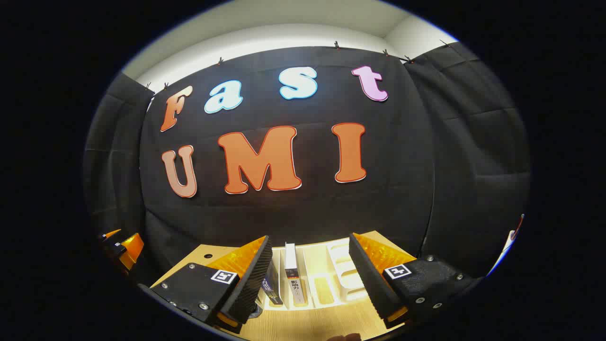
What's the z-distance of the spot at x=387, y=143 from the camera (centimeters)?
76.4
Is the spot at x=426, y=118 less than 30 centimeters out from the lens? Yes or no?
no
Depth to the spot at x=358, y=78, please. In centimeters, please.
72.1
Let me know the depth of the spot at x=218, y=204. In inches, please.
27.9
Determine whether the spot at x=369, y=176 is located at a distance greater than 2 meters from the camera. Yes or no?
no
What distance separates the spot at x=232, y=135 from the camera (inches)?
26.6
